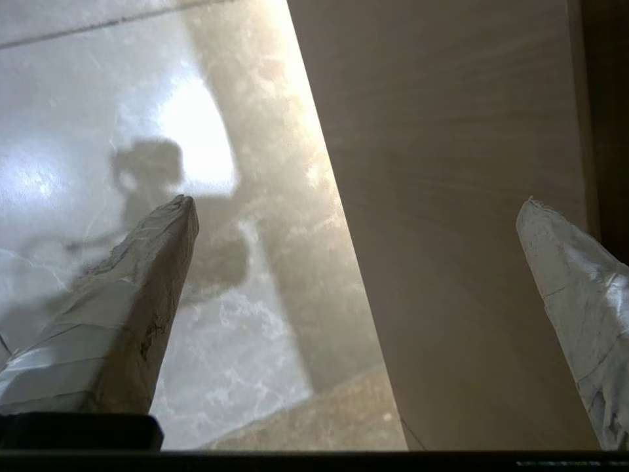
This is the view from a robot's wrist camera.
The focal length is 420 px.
### what depth is point 378,265 at
Use centimeters.
around 33.6 centimetres

### How much further from the camera does point 295,316 appear to be than point 37,394? Use centimeters.
around 56.0 centimetres

### Looking at this photo, what's the depth of point 101,326? Use centimeters.
around 7.7 centimetres

### Which lies at a shorter distance from the camera: point 467,296 or point 543,383?
point 543,383

### How far is point 502,248 from where the picture was taken? Use centimeters.
around 17.6 centimetres

